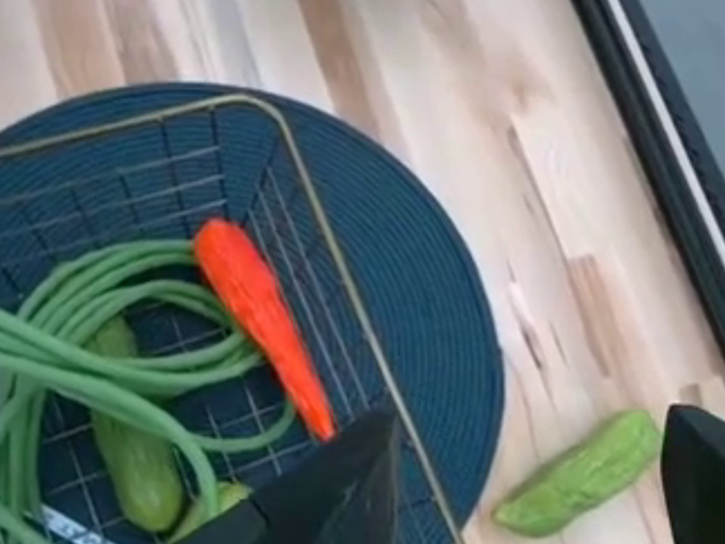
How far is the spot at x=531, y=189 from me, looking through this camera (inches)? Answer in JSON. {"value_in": 21.3}
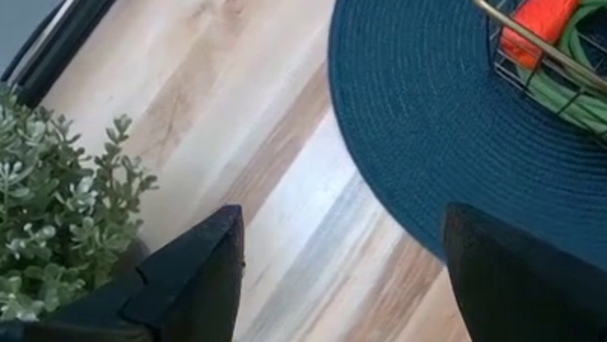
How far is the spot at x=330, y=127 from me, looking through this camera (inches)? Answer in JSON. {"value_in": 14.8}
